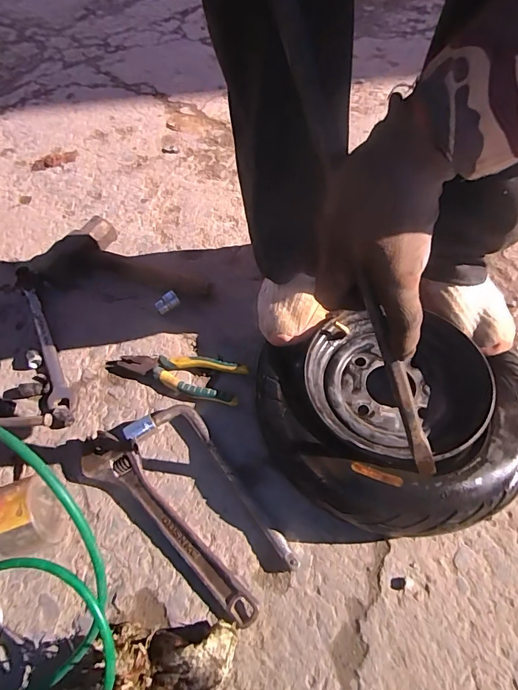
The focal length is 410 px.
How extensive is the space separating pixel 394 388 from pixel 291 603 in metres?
0.261

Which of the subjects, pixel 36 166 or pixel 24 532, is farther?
pixel 36 166

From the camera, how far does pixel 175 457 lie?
539 mm

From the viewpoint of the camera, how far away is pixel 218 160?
0.885 meters

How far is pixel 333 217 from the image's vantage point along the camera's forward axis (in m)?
0.263

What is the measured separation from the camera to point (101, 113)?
1029mm

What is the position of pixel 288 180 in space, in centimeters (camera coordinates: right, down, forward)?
(3.2, -17.9, 45.1)

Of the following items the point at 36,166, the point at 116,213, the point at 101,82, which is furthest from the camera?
the point at 101,82

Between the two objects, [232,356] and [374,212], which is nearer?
[374,212]

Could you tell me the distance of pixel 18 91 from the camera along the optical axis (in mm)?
1136

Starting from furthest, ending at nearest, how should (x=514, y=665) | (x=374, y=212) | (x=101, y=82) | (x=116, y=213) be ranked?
(x=101, y=82), (x=116, y=213), (x=514, y=665), (x=374, y=212)

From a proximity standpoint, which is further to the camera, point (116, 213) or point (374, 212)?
point (116, 213)

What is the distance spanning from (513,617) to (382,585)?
0.129 metres

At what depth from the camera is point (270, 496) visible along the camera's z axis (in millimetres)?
493

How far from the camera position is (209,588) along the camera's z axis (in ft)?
1.466

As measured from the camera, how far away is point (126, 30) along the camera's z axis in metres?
1.288

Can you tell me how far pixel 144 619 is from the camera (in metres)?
0.444

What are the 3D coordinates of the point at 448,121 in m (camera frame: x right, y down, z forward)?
(0.104, -0.122, 0.226)

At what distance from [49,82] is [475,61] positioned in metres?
1.297

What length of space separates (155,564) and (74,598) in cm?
9.4

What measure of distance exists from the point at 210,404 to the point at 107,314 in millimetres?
252

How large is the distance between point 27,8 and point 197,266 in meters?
1.481

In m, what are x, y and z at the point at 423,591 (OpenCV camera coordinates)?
(0.173, 0.261, 0.437)
